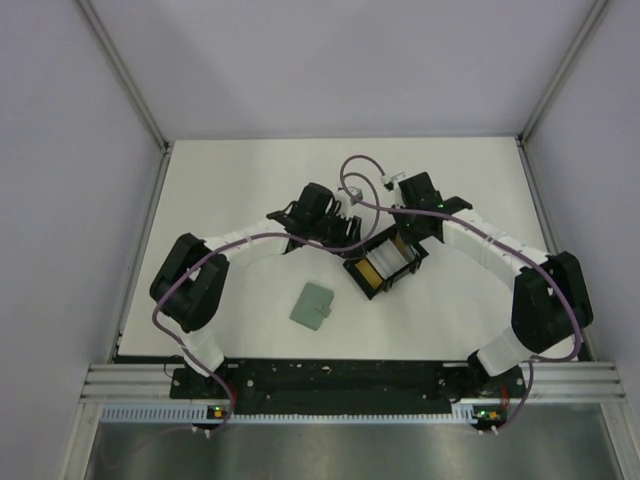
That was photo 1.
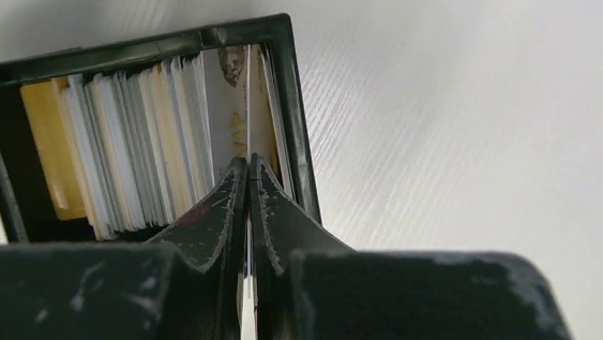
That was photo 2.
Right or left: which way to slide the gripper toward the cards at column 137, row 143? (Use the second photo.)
Left.
